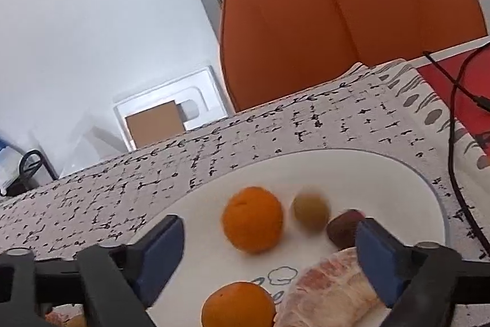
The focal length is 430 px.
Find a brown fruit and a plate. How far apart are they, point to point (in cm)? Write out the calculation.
Brown fruit: at (311, 210), depth ≈ 26.9 cm
Plate: at (391, 192), depth ≈ 24.0 cm
Gap across the image ≈ 4.6 cm
Depth gap = 26.9 - 24.0 = 2.9 cm
Distance = √(gap across the image² + depth gap²) = √(4.6² + 2.9²) = 5.4 cm
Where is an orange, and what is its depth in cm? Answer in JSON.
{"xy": [238, 314], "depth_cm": 19.1}
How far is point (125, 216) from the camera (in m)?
0.390
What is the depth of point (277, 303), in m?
0.227
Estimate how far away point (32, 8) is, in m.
1.613
